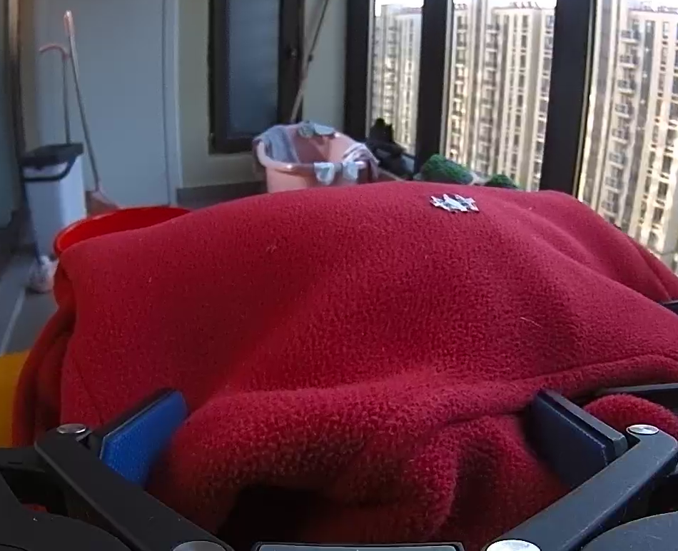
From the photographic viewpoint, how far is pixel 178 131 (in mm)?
2166

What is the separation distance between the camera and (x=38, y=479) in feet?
0.27

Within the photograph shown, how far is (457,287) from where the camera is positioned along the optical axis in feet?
0.50

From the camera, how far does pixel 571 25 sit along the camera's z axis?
1130 mm

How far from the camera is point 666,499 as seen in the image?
0.08 metres

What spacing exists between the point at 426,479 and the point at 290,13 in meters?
2.37

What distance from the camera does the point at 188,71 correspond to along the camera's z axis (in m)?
2.10

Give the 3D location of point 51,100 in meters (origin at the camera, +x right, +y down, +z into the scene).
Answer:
(-1.169, -0.701, 1.855)

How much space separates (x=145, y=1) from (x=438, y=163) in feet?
4.48

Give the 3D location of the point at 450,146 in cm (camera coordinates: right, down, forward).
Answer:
(39.2, -45.3, 181.7)

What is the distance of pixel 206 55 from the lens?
6.894 feet

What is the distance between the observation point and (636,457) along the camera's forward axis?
8.1 centimetres

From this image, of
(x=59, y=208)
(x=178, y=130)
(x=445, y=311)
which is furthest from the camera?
(x=178, y=130)

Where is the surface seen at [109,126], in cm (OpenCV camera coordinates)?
(-95.6, -61.5, 201.8)

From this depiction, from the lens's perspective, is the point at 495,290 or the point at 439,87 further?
the point at 439,87

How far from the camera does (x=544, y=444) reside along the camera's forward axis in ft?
0.40

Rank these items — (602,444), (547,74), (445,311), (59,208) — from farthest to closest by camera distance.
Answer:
(59,208) > (547,74) > (445,311) > (602,444)

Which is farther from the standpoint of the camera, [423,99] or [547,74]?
[423,99]

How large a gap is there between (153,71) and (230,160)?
0.54 meters

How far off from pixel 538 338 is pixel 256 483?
0.09 meters

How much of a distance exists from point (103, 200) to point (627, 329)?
2039 millimetres

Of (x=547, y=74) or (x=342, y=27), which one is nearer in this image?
(x=547, y=74)

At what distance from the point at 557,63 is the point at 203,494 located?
4.482 feet
